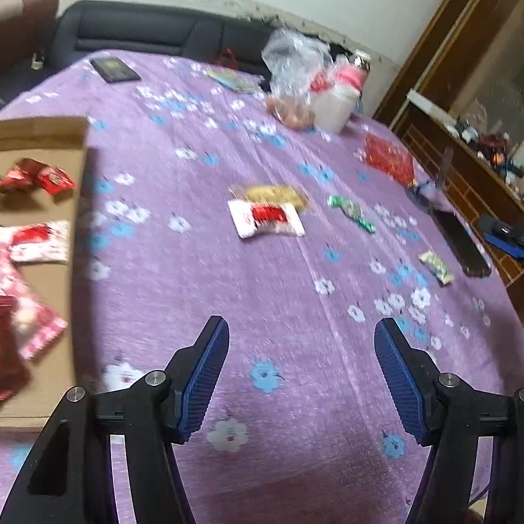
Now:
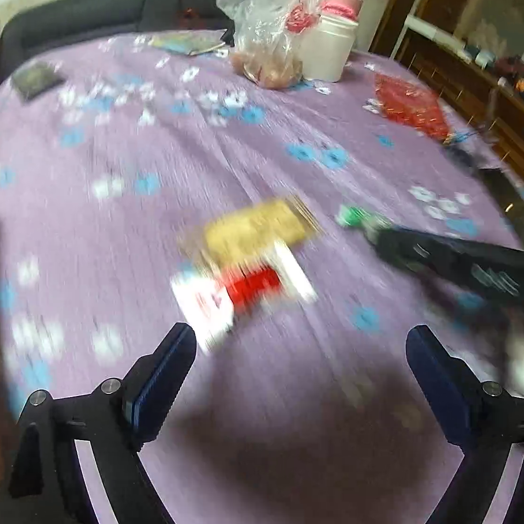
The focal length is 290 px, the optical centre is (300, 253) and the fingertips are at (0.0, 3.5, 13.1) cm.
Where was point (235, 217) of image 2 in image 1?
[263, 187]
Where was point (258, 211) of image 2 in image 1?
[277, 188]
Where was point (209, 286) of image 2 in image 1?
[251, 205]
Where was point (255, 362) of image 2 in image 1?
[267, 257]
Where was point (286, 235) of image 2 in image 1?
[292, 202]
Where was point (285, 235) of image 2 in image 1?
[291, 202]
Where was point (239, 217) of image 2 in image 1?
[266, 187]
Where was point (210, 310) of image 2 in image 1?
[248, 222]
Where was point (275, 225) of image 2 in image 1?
[287, 197]
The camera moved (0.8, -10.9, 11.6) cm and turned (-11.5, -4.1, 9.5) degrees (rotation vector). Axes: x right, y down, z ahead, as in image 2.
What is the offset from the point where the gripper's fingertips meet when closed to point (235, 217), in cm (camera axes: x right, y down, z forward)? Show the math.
In image 1: (263, 187)
Lens distortion: small
With the camera's turn undone = (263, 187) rotated by (11.5, 4.1, -9.5) degrees = (266, 129)
Disparity in y = 129 − 217 = -88 px
Pixels from centre = 129 − 253 = -124 px
Depth = (focal length × move down − pixels from centre × move ahead) ÷ disparity = (290 × (-10.9) − (-124) × 11.6) ÷ (-88) = (-3161 − (-1438.4)) ÷ (-88) = -1722.6 ÷ (-88) = 19.6 cm
Right of the camera ≈ -4.5 cm
Down from the camera ≈ -2.5 cm
Offset = (right, down, depth) − fingertips = (-4.5, -2.5, 19.6) − (0.0, 3.5, 13.1) = (-4.5, -6.0, 6.5) cm
Is that point where the fingertips would close? no
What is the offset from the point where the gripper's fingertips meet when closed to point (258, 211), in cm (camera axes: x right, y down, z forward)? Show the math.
In image 1: (277, 188)
Lens distortion: small
With the camera's turn undone = (277, 188) rotated by (11.5, 4.1, -9.5) degrees = (281, 127)
Disparity in y = 127 − 211 = -84 px
Pixels from centre = 127 − 253 = -126 px
Depth = (focal length × move down − pixels from centre × move ahead) ÷ disparity = (290 × (-10.9) − (-126) × 11.6) ÷ (-84) = (-3161 − (-1461.6)) ÷ (-84) = -1699.4 ÷ (-84) = 20.2 cm
Right of the camera = (x − centre x) × depth ÷ focal length = (258 − 300) × 20.2 ÷ 290 = -2.9 cm
Down from the camera = (y − centre y) × depth ÷ focal length = (211 − 253) × 20.2 ÷ 290 = -2.9 cm
Offset = (right, down, depth) − fingertips = (-2.9, -2.9, 20.2) − (0.0, 3.5, 13.1) = (-2.9, -6.4, 7.1) cm
Is that point where the fingertips would close? no
